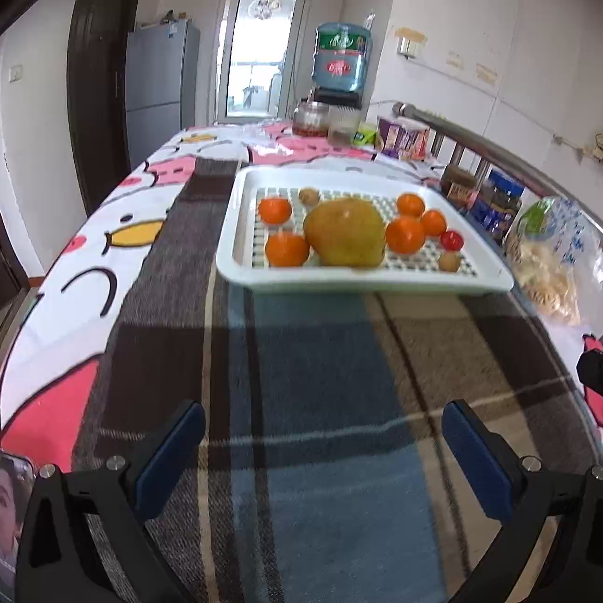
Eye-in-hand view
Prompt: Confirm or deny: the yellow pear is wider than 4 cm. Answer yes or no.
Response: Yes

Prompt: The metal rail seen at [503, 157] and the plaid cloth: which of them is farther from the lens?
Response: metal rail

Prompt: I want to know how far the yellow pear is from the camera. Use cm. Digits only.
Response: 22.0

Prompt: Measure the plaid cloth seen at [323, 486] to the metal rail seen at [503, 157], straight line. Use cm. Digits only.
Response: 77.8

